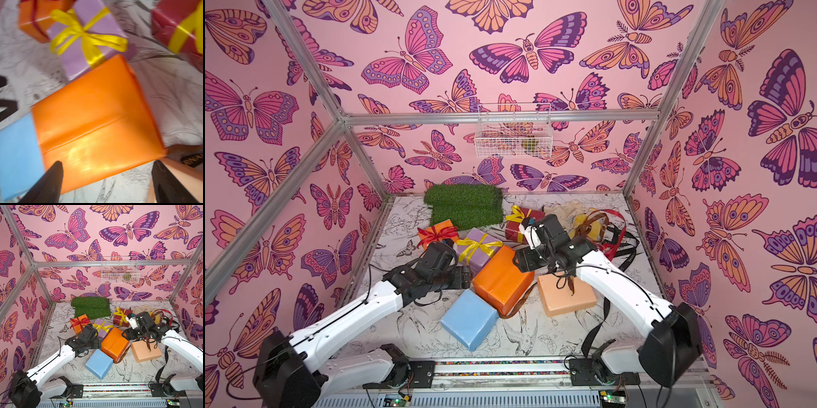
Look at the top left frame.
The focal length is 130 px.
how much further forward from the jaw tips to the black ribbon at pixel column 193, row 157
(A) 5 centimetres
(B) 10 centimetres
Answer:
(B) 10 centimetres
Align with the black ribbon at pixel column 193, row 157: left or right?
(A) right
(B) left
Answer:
(A) right
